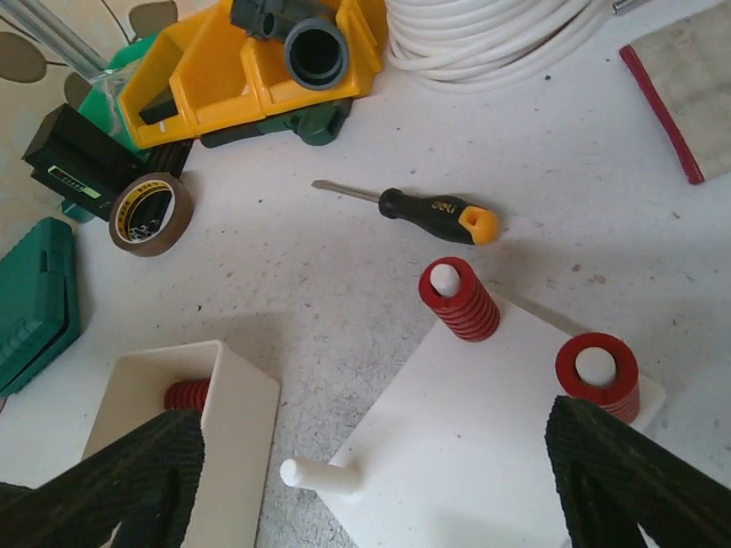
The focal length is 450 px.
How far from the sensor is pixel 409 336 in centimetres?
30.1

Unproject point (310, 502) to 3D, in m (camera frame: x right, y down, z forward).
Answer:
(-0.033, 0.146, 0.279)

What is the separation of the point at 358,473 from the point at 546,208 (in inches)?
8.16

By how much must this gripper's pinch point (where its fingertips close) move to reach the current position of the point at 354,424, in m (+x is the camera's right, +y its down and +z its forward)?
(-0.006, 0.067, 0.195)

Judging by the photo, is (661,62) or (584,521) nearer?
(584,521)

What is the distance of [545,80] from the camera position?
347mm

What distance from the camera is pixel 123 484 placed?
2.72 inches

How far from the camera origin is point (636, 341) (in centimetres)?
23.3

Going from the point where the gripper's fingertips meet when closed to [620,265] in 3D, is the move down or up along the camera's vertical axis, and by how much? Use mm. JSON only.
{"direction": "up", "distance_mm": 37}

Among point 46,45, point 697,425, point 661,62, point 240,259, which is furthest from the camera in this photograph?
point 46,45

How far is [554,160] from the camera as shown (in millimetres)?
310

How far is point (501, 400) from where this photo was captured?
241 mm

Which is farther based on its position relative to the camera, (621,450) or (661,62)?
(661,62)

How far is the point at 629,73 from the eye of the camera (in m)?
0.312

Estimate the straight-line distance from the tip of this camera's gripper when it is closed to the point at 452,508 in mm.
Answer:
164

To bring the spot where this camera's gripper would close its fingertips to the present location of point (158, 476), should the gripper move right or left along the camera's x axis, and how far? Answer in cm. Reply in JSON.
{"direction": "left", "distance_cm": 3.7}

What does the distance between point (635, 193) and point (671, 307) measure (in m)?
0.077

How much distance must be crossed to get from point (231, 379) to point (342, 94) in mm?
289

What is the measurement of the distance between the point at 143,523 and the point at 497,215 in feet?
0.921

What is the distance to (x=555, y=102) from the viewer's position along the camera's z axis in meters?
0.332

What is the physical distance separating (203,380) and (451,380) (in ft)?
0.615

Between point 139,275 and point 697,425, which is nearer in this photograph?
point 697,425

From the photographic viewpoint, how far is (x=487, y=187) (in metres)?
0.327

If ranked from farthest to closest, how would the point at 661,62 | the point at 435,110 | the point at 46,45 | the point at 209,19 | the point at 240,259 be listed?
the point at 46,45, the point at 209,19, the point at 240,259, the point at 435,110, the point at 661,62

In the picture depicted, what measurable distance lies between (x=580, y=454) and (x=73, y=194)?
0.640 meters

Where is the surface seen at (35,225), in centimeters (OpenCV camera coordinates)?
(-44.8, -6.4, 60.2)

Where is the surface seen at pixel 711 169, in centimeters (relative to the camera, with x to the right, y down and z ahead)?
(19.5, -5.7, 24.6)
